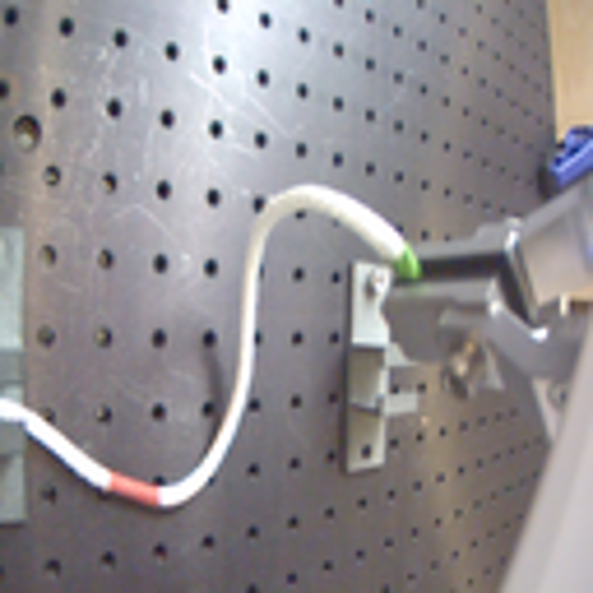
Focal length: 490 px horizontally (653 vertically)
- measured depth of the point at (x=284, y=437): 10 in.
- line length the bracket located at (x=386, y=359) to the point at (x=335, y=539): 3 in.
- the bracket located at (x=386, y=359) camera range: 11 in.
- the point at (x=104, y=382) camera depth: 8 in.
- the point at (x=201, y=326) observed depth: 9 in.
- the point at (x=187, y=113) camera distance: 8 in.
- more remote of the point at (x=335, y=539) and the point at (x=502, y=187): The point at (x=502, y=187).
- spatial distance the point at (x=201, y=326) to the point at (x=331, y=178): 4 in.
